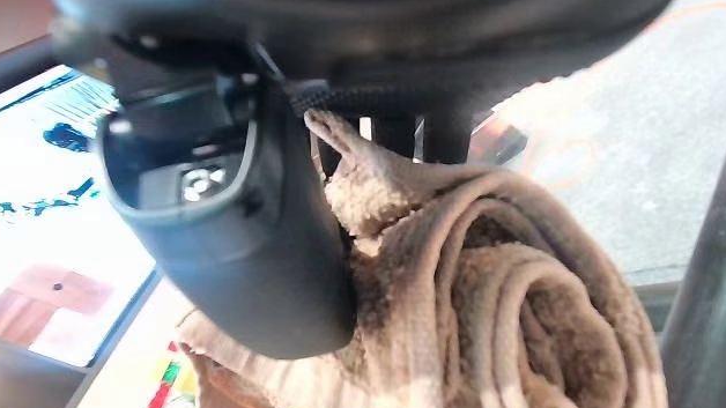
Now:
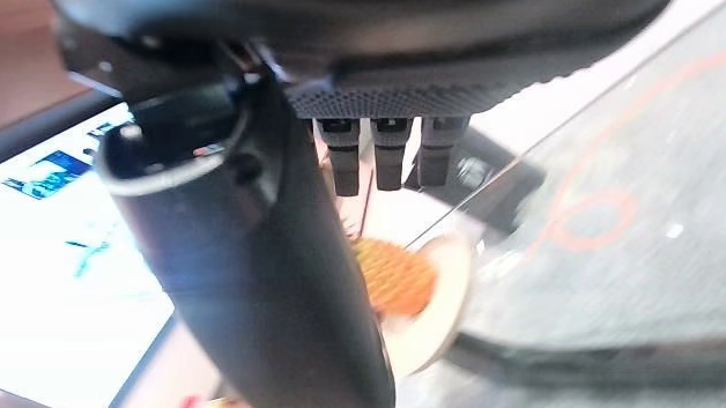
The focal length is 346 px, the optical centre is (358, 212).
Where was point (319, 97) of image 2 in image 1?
on the gripper
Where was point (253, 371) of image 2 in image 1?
on the gripper
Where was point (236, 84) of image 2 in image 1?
on the gripper
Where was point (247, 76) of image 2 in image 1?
on the gripper
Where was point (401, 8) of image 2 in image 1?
on the gripper
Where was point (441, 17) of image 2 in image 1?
on the gripper
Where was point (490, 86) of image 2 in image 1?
on the gripper
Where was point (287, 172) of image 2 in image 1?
on the gripper
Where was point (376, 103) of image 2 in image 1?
on the gripper
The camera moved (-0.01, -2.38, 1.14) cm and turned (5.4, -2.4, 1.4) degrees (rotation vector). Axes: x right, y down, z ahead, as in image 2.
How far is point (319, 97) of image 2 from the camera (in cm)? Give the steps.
In image 1: it moves with the camera, so can't triangulate
Depth by eye ~ 7.0 cm
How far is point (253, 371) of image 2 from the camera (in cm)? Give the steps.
In image 1: it moves with the camera, so can't triangulate
Depth by eye ~ 6.6 cm
